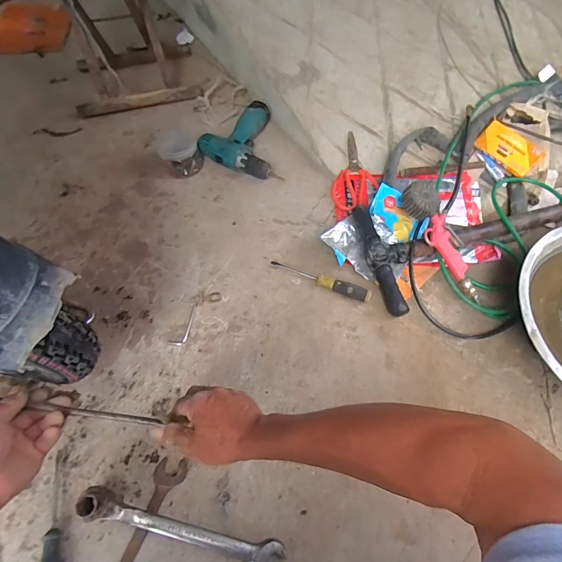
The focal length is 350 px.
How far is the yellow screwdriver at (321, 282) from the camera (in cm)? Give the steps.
Opposite edges: (270, 263), (370, 297)
Actual span across the line of sight ≈ 19.5 cm
Span in pixels = √((370 - 270)² + (297 - 263)²) = 106 px
Distance from the camera = focal length · actual span / span in pixels = 350 · 19.5 / 106 = 64.4 cm
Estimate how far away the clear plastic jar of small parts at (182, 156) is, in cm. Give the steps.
Opposite edges: (157, 154), (203, 154)
Actual span across the line of sight ≈ 10.0 cm
Span in pixels = 203 - 157 = 46 px
Distance from the camera = focal length · actual span / span in pixels = 350 · 10.0 / 46 = 76.1 cm
